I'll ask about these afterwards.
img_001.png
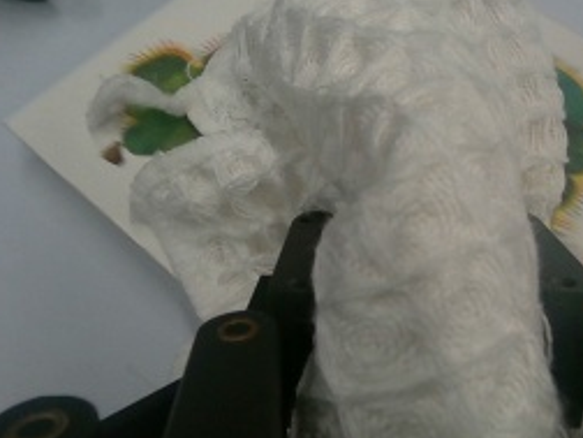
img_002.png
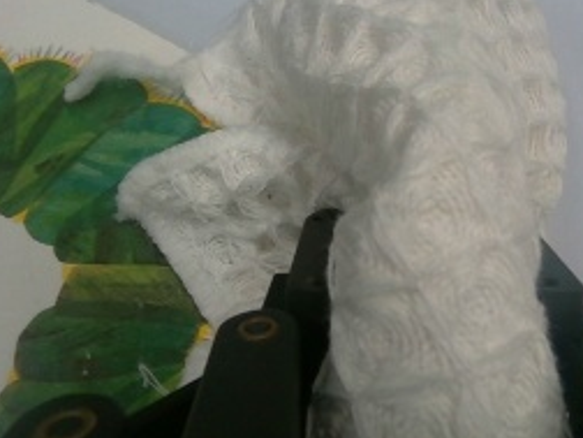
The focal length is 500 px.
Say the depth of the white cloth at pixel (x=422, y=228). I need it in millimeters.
65

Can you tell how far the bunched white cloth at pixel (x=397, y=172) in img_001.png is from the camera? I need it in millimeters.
69

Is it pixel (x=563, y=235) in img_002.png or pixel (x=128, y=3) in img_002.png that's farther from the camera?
pixel (x=128, y=3) in img_002.png

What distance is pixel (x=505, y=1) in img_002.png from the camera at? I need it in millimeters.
95

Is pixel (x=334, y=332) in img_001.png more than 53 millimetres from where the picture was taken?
yes

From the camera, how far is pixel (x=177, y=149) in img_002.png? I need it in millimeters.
102

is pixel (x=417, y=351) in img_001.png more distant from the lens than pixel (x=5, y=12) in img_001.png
no

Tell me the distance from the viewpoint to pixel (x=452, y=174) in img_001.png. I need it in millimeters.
66

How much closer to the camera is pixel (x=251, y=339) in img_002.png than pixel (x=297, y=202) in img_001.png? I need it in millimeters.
30

